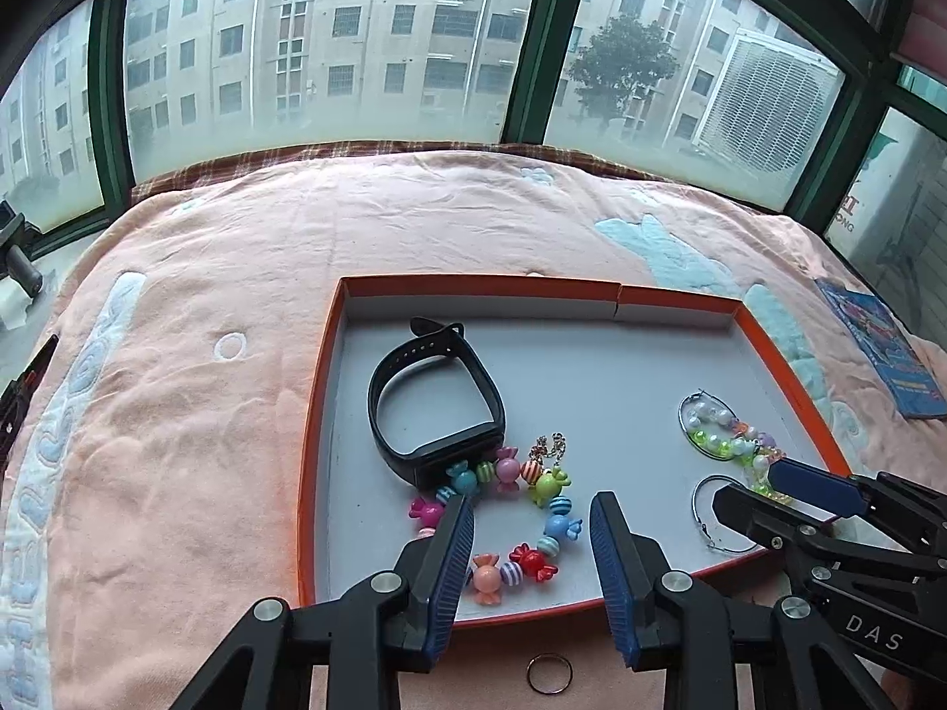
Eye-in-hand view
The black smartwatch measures 2.6in across.
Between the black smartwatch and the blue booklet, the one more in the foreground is the black smartwatch.
